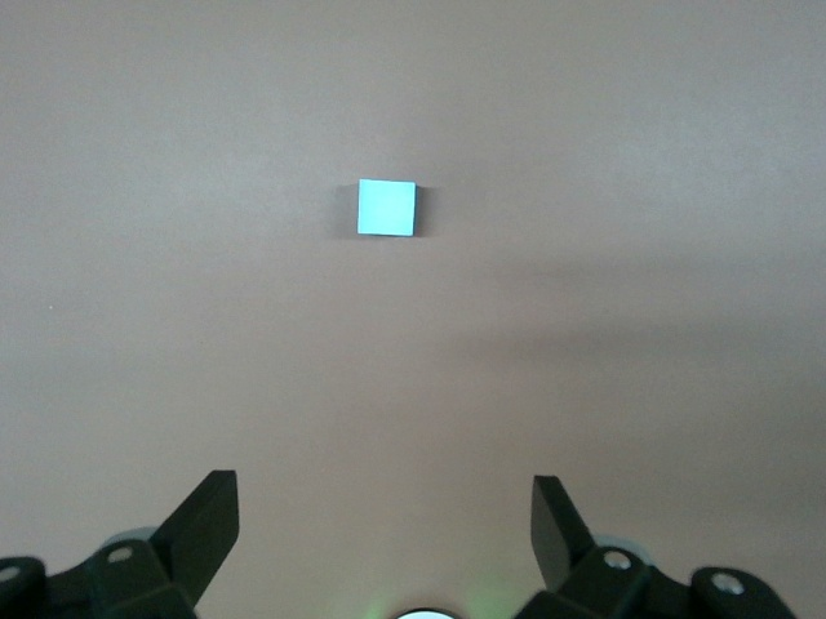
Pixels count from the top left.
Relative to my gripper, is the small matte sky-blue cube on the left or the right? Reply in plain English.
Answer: Looks like left.
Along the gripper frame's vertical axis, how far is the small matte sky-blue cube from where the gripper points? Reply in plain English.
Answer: 6.1 inches up relative to the gripper axis.
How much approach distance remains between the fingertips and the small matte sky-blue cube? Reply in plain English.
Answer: 16.1 inches more.
